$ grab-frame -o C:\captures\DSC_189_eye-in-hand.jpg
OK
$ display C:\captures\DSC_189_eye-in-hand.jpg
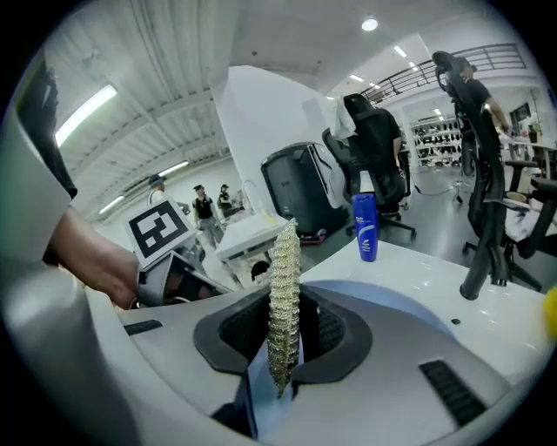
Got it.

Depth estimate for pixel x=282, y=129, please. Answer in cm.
about 164 cm
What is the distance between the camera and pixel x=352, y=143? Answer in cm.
about 76 cm
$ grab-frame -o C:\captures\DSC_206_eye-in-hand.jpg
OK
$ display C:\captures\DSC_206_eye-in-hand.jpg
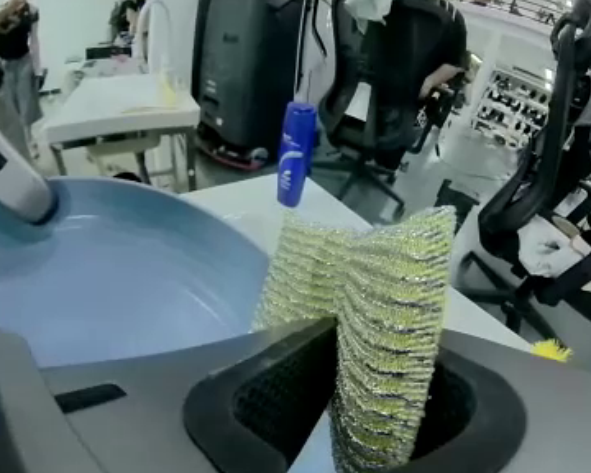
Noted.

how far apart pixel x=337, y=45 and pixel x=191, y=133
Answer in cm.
about 72 cm
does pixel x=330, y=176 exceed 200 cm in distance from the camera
nope
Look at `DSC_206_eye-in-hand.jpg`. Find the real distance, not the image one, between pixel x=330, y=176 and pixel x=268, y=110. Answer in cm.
about 55 cm
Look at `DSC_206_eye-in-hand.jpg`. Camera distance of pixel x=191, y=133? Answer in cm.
about 78 cm
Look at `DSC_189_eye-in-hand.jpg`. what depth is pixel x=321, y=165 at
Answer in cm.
about 130 cm
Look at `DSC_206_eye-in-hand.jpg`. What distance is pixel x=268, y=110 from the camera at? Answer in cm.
about 128 cm
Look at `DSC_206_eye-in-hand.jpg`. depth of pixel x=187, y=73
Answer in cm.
about 131 cm
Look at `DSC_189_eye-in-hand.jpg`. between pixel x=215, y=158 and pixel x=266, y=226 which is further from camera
pixel x=215, y=158
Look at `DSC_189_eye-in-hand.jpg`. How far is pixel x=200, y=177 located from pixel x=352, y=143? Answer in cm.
about 408 cm
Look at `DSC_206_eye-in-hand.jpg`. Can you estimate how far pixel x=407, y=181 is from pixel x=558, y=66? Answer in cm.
about 144 cm
